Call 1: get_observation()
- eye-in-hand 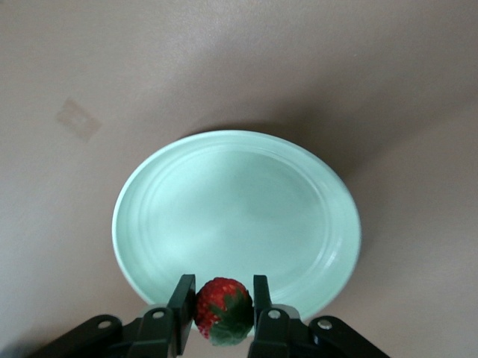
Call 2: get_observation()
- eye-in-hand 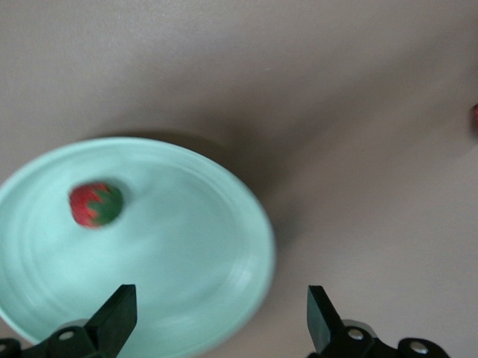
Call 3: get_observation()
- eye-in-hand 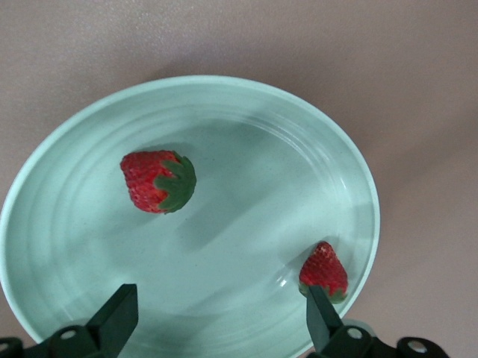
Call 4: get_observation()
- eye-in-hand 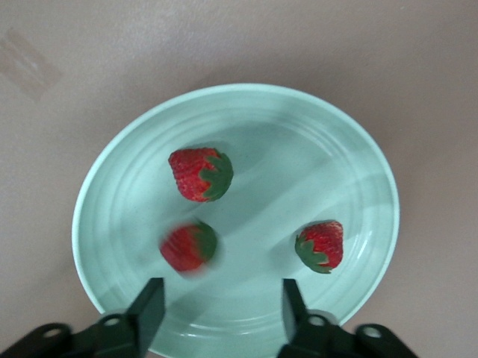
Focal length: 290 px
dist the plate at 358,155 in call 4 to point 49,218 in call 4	19.3 centimetres
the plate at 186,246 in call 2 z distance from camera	23.2 centimetres
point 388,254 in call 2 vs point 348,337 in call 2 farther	Point 388,254 in call 2
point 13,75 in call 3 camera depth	12.8 centimetres
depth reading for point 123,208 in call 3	15.4 centimetres
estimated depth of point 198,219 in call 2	22.4 centimetres
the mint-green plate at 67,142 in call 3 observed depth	12.2 centimetres
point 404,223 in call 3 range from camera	20.6 centimetres
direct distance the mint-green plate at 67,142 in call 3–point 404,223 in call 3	21.4 centimetres
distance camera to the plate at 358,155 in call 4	17.0 centimetres
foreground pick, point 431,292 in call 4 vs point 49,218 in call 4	Point 49,218 in call 4
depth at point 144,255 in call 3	16.6 centimetres
